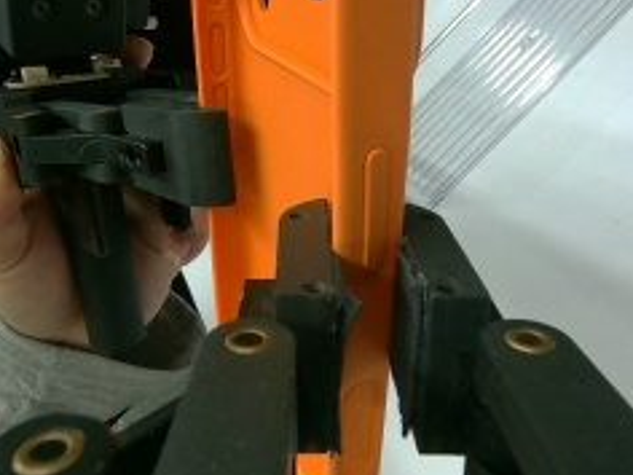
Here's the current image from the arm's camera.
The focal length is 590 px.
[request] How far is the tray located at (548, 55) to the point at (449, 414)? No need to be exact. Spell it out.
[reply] thirty-two centimetres
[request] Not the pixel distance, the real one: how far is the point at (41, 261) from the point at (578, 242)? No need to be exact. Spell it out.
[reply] twenty-two centimetres
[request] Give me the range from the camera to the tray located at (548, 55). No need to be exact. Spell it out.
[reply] thirty-four centimetres
